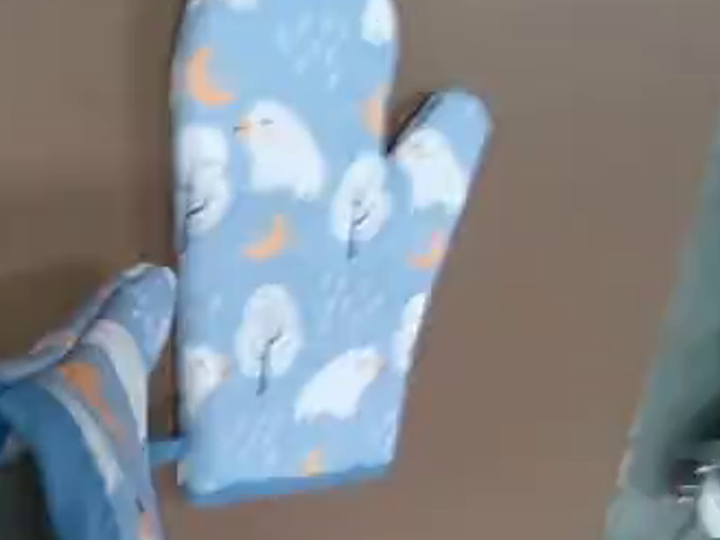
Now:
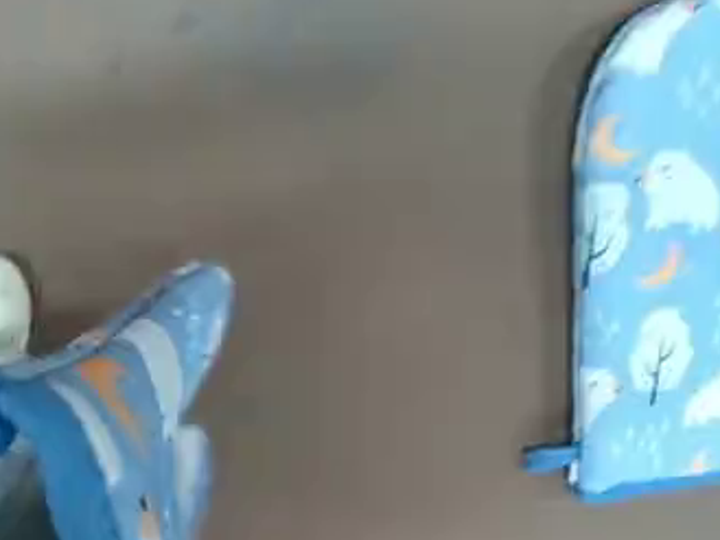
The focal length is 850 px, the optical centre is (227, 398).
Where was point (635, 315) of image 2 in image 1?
[240, 289]
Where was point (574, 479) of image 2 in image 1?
[183, 476]
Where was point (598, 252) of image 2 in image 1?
[196, 208]
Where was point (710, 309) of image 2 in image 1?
[317, 290]
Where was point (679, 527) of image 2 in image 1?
[298, 537]
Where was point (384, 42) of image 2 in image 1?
out of view
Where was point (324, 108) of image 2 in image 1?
out of view
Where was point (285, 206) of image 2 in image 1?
out of view
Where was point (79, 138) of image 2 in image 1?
out of view
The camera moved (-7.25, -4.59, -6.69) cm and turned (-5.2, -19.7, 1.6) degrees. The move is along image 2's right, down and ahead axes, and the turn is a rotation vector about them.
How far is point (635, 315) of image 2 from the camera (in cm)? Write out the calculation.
Same point in image 1: (240, 289)
Lens distortion: small
With the camera's turn undone = (240, 289) rotated by (5.2, 19.7, -1.6) degrees = (545, 194)
Disparity in y = 194 - 315 = -121 px
Pixels from centre = 194 - 398 = -204 px
Depth = (focal length * move down - pixels from centre * move ahead) / disparity = (850 * (-4.59) - (-204) * (-6.69)) / (-121) = (-3901.5 - 1364.76) / (-121) = -5266.26 / (-121) = 43.5 cm
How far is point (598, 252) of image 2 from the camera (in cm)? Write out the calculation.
Same point in image 1: (196, 208)
Lens distortion: small
With the camera's turn undone = (196, 208) rotated by (5.2, 19.7, -1.6) degrees = (493, 110)
Disparity in y = 110 - 252 = -142 px
Pixels from centre = 110 - 398 = -288 px
Depth = (focal length * move down - pixels from centre * move ahead) / disparity = (850 * (-4.59) - (-288) * (-6.69)) / (-142) = (-3901.5 - 1926.72) / (-142) = -5828.22 / (-142) = 41.0 cm
